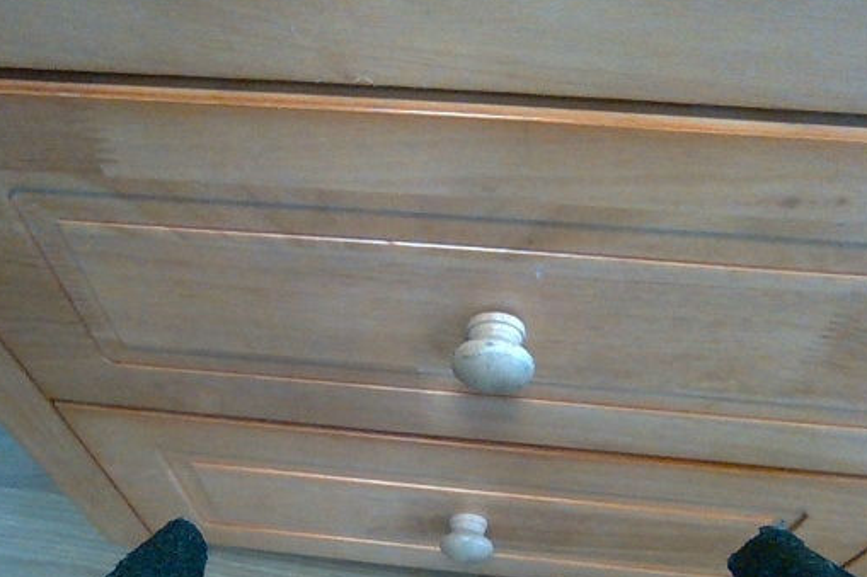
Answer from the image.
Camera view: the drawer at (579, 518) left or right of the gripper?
Right

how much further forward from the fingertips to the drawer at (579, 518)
Roughly 171 mm

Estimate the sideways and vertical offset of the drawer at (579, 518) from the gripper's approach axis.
Right 76 mm, down 142 mm

